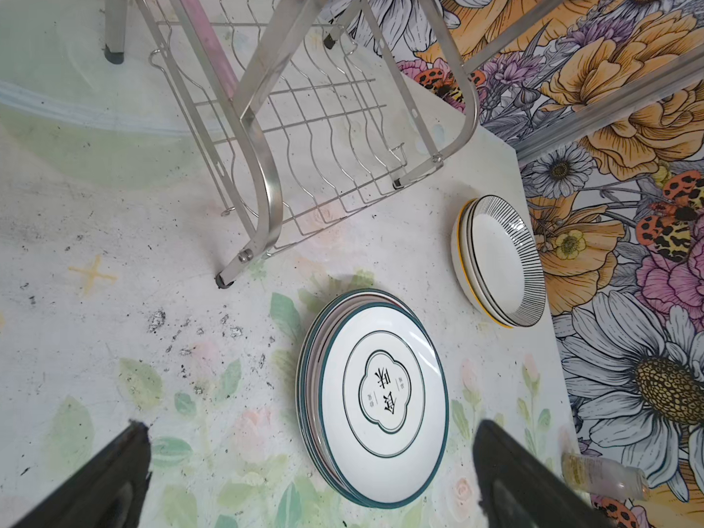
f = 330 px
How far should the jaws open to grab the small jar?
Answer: 53 millimeters
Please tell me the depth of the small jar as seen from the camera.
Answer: Roughly 511 millimeters.
